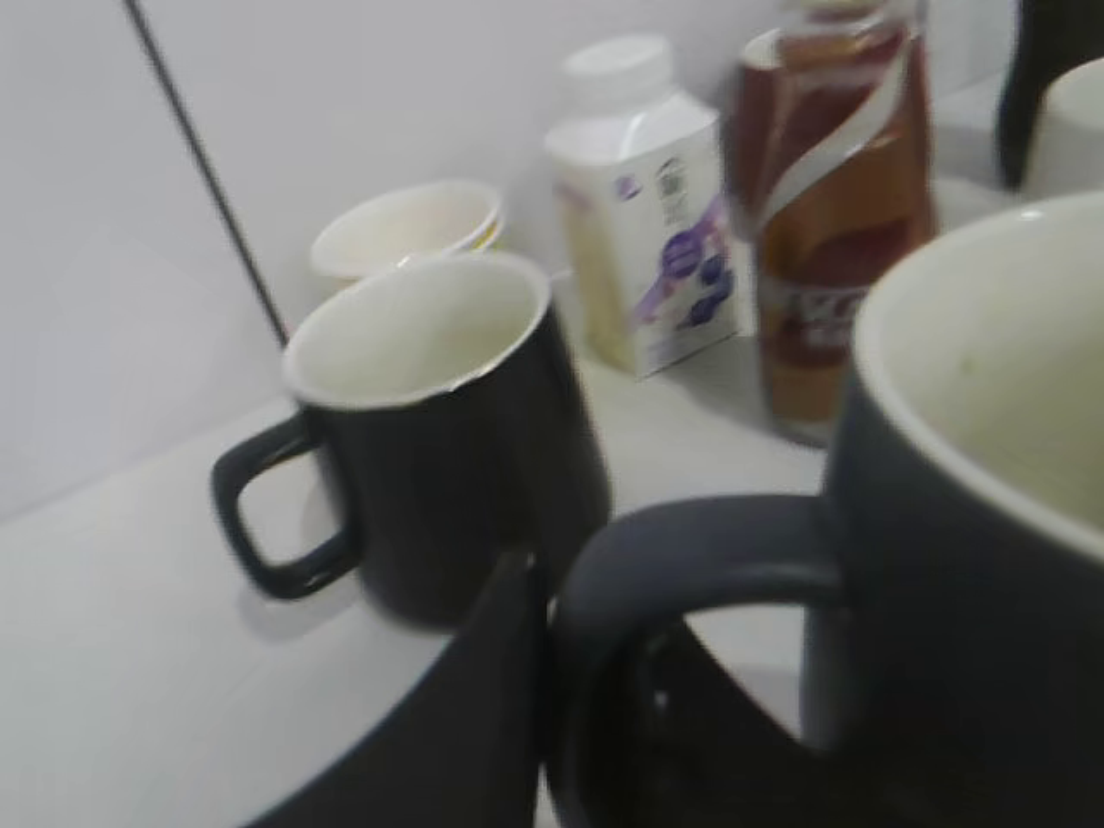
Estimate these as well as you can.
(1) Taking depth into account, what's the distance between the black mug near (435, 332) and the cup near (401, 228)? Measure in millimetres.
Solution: 73mm
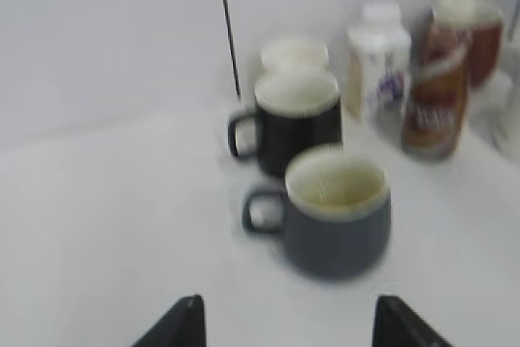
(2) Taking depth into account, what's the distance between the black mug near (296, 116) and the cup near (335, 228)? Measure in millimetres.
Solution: 136mm
